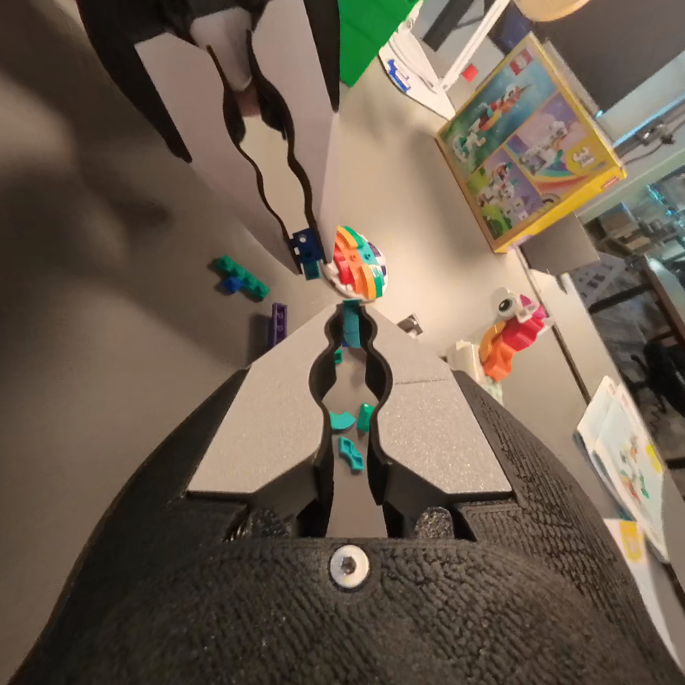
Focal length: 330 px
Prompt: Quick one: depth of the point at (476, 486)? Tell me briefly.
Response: Roughly 65 millimetres.

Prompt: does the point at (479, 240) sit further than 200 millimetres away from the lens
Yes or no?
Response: yes

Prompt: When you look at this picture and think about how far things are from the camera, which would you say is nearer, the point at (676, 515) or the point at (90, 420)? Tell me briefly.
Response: That would be the point at (90, 420).

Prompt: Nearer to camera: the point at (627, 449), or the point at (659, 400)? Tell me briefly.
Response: That would be the point at (627, 449).

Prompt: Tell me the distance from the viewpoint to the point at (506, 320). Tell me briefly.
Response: Maybe 232 millimetres.

